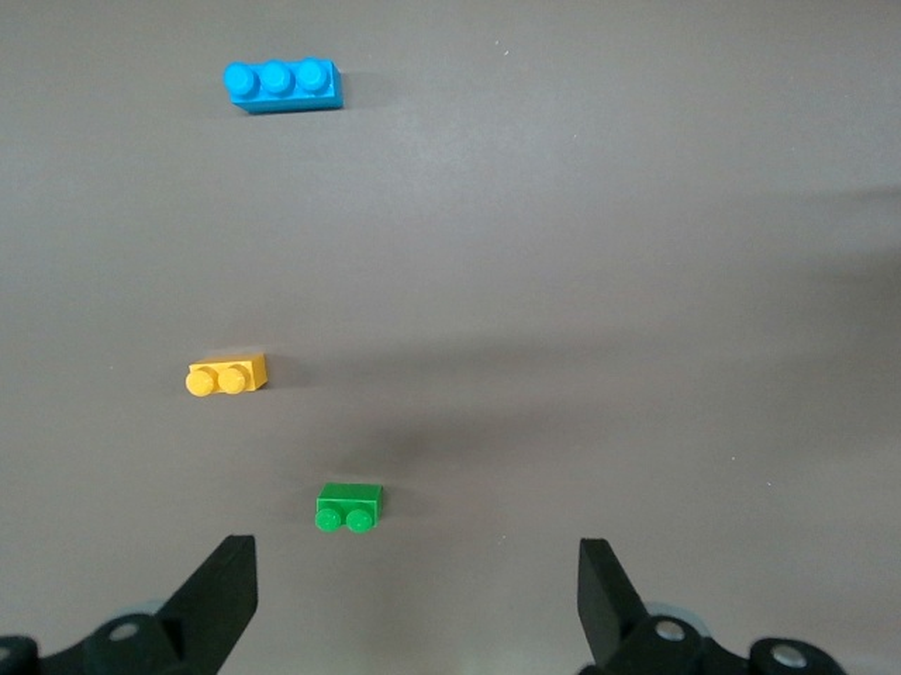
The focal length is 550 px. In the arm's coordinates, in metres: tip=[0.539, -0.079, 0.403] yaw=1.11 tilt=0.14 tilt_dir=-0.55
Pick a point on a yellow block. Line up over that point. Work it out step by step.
Yellow block: at (240, 373)
Spot straight below the gripper: (449, 314)
Error right in the picture ≈ -0.202 m
Error up in the picture ≈ -0.045 m
Picture right, in the arm's axes = (cos(yaw), sin(yaw)) = (cos(1.11), sin(1.11)) = (0.445, 0.896)
Picture up, in the arm's axes = (-sin(yaw), cos(yaw)) = (-0.896, 0.445)
Move = error right · picture right + error up · picture up = -0.202 · (0.445, 0.896) + (-0.045) · (-0.896, 0.445) = (-0.050, -0.201) m
Target = tip + move = (0.539, -0.079) + (-0.050, -0.201) = (0.489, -0.280) m
Length of the move = √((-0.050)² + (-0.201)²) = 0.207 m
Lined up before the move (within 0.02 m)? 0.207 ≥ 0.02, so no
